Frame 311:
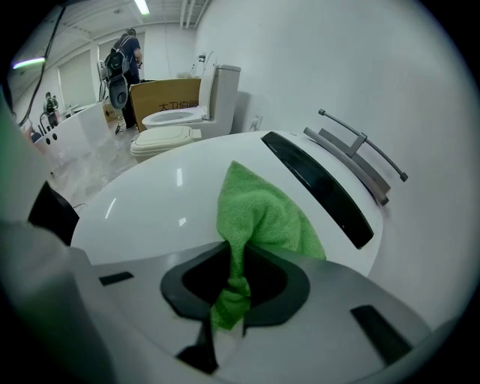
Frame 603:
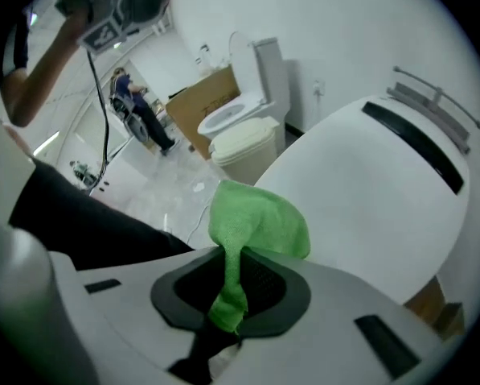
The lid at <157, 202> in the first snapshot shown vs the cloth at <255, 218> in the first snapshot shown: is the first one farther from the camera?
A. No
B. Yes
B

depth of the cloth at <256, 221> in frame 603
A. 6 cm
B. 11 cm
B

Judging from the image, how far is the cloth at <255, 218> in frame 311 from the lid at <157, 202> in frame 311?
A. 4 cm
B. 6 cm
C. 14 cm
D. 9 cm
C

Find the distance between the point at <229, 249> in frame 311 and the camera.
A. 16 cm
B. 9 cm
B

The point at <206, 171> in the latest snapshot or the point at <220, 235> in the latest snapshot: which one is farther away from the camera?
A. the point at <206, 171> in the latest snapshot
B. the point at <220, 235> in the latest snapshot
A

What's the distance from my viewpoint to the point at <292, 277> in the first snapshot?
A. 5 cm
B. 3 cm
A

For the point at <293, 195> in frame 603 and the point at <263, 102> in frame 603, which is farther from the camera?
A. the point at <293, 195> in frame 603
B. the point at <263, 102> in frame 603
B

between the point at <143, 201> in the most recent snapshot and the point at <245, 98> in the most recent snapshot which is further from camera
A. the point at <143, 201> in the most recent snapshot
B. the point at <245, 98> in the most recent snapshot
A

